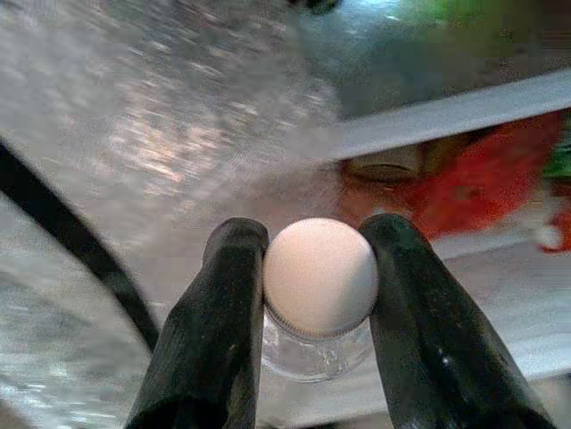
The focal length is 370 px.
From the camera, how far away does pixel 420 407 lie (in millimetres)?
60

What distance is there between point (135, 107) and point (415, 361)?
0.348 feet

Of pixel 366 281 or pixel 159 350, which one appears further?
pixel 366 281

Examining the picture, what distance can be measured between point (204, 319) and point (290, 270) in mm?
27

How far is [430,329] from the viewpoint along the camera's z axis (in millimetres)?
61

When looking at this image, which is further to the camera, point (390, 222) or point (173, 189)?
point (173, 189)

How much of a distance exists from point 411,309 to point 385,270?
0.048ft

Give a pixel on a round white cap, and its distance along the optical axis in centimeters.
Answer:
[319,273], 8.3 centimeters

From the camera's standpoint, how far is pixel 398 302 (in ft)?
0.231

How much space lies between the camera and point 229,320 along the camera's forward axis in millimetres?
61

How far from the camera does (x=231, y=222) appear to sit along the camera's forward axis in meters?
0.097

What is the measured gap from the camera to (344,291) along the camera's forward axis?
81mm

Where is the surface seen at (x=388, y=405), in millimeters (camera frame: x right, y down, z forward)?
(21, 41, 78)

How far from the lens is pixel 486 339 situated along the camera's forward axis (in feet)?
0.195

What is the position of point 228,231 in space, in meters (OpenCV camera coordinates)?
(-0.015, 0.004, 0.090)

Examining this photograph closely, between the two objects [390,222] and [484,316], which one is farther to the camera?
[390,222]

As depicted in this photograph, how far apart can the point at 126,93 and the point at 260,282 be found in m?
0.078

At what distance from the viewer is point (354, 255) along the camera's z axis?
0.084 meters
